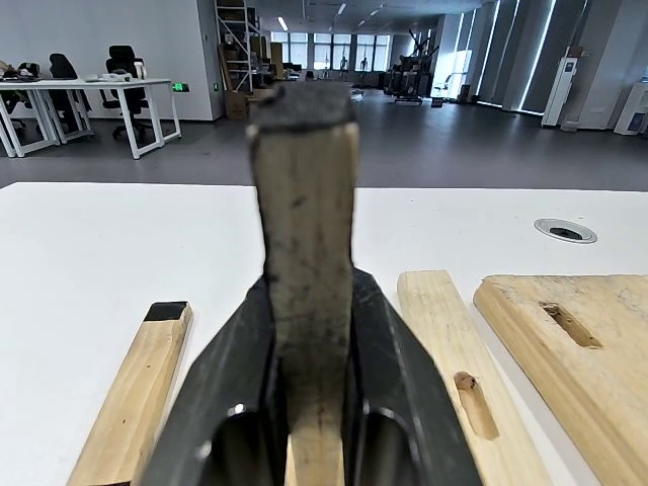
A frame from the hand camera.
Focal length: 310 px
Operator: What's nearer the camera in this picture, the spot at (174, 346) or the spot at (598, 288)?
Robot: The spot at (174, 346)
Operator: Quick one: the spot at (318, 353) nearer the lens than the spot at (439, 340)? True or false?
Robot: True
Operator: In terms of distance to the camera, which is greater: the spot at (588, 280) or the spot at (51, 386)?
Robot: The spot at (588, 280)
